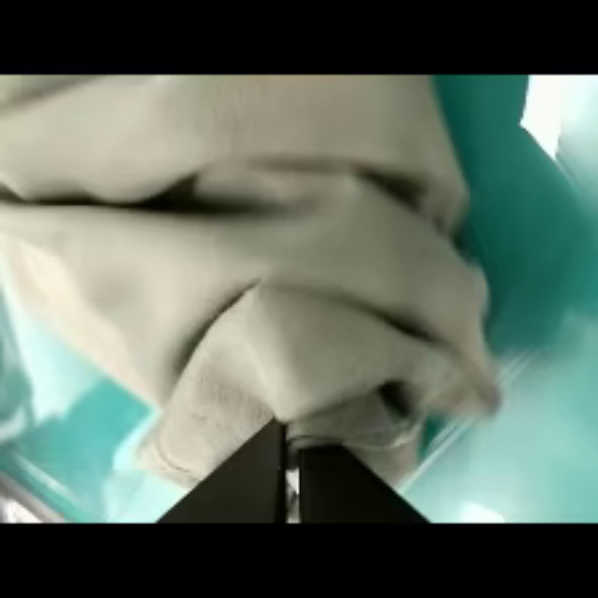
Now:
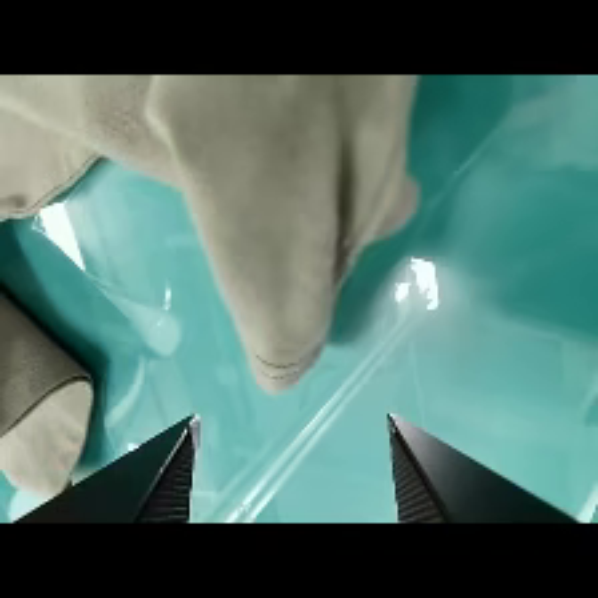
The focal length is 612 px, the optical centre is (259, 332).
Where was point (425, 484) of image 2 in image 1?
on the gripper
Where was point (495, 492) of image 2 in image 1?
on the gripper
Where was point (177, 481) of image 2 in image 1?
on the gripper
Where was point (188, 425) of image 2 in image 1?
on the gripper
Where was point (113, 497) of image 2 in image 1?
on the gripper
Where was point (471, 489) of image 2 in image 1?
on the gripper
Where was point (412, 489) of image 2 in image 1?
on the gripper
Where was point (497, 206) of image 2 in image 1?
out of view
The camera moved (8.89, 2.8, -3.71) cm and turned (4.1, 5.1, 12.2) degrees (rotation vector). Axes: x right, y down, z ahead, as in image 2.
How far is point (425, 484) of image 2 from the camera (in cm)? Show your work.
Match in image 1: it moves with the camera, so can't triangulate
Depth ≈ 13.0 cm
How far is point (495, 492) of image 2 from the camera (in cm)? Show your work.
Match in image 1: it moves with the camera, so can't triangulate
Depth ≈ 11.4 cm
